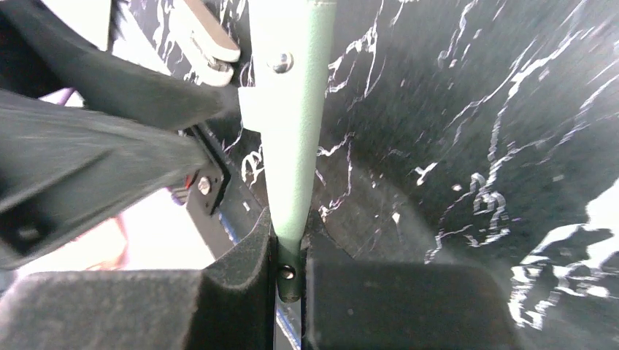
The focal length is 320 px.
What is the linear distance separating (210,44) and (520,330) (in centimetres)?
30.1

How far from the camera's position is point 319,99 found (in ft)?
0.263

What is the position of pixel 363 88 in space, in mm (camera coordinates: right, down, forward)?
(35, -59, 207)

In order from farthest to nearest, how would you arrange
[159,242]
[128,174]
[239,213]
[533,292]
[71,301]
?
1. [159,242]
2. [239,213]
3. [533,292]
4. [128,174]
5. [71,301]

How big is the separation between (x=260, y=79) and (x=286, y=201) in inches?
1.38

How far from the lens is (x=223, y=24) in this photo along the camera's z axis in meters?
0.307

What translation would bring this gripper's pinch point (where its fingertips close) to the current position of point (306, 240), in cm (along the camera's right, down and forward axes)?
(0.7, 0.2, -4.7)

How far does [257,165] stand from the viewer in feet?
0.977

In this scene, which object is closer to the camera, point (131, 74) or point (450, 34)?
point (450, 34)

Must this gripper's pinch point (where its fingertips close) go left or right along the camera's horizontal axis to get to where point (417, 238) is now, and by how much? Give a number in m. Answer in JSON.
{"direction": "right", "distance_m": 0.074}

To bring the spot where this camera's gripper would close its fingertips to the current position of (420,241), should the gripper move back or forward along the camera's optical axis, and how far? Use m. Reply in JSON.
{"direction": "forward", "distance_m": 0.042}

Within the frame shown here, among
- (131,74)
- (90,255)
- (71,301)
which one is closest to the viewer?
(71,301)

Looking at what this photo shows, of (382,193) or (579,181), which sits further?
(382,193)

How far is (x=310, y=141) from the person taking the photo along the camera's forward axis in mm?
85

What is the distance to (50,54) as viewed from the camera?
176mm

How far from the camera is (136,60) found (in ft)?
1.576

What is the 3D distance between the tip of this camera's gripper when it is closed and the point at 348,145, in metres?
0.089

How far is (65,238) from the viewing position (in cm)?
12.1

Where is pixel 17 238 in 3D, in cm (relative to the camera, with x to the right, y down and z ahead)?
(-11.3, 2.3, 12.1)

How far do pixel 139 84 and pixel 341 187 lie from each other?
0.146 meters

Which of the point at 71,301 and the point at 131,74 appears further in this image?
the point at 131,74

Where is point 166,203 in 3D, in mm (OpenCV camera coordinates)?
(-214, 38, 469)

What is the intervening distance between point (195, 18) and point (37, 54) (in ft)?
0.478

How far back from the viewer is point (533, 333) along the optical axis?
0.511ft

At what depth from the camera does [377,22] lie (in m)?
0.194

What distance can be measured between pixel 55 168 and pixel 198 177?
0.260m

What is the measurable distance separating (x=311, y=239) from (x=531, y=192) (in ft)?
0.378
